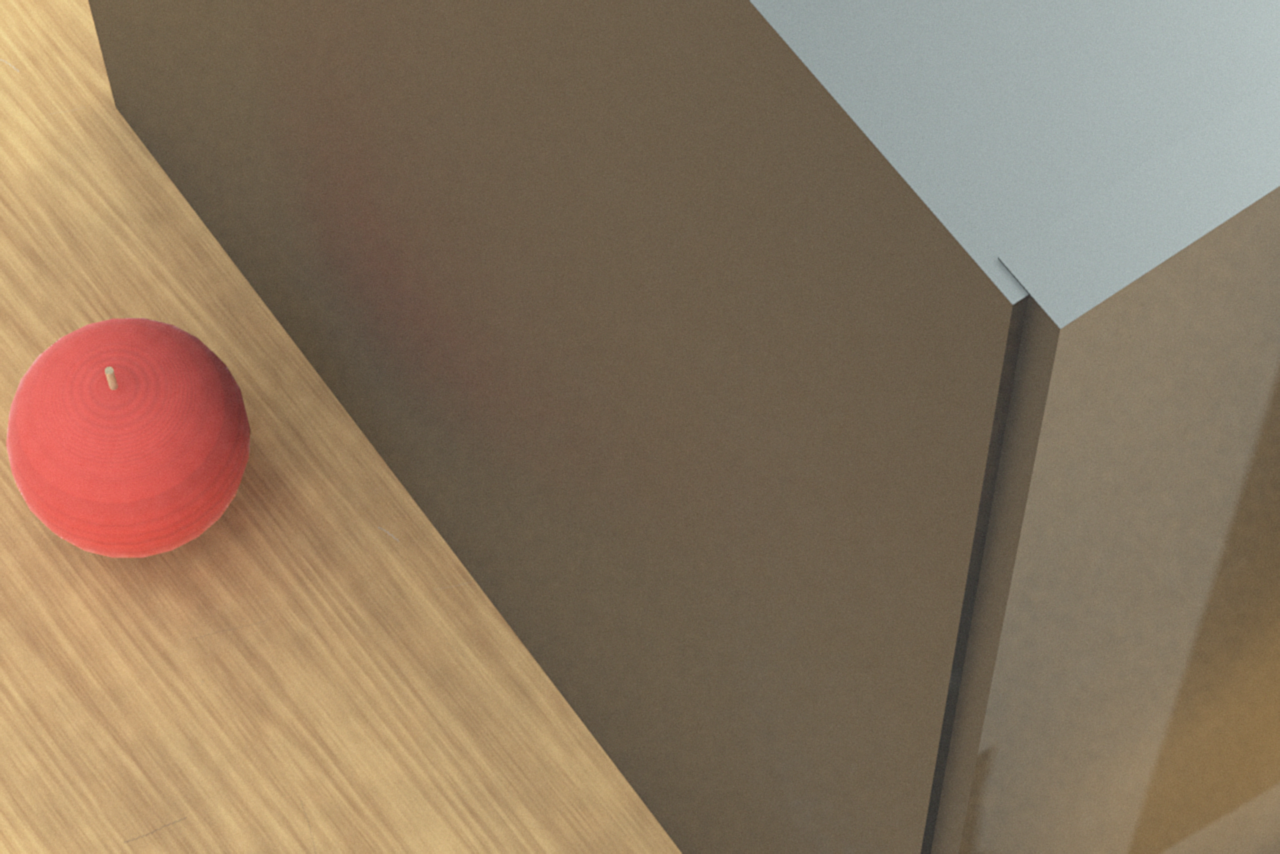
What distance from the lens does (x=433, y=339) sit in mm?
1010

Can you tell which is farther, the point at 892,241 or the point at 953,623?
the point at 953,623

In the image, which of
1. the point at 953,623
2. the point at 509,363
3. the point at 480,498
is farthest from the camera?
the point at 480,498

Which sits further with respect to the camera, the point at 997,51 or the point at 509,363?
the point at 509,363

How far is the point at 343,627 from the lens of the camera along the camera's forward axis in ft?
3.713

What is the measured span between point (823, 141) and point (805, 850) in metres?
0.341

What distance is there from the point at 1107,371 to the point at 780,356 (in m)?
0.111

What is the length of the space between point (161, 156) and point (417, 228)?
10.23 inches

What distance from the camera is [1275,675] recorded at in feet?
2.997

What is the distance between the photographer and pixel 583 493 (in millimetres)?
960

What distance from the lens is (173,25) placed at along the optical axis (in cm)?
107.4

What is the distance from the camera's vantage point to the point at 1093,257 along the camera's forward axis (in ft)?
2.080

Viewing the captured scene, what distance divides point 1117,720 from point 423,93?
0.724ft

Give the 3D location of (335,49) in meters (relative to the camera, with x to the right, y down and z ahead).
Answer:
(-0.077, -0.095, 0.929)

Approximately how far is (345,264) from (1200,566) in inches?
13.27

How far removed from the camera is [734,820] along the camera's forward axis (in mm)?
1016

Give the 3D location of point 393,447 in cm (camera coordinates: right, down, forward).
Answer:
(-7.6, 0.6, 113.4)

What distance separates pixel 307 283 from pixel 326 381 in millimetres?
63

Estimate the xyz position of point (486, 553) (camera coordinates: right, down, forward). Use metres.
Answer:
(-0.046, 0.038, 1.102)

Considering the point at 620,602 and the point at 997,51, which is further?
the point at 620,602

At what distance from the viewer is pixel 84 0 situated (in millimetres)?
1236

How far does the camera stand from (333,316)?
3.623 ft

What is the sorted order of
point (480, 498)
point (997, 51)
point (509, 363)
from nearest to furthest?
point (997, 51), point (509, 363), point (480, 498)
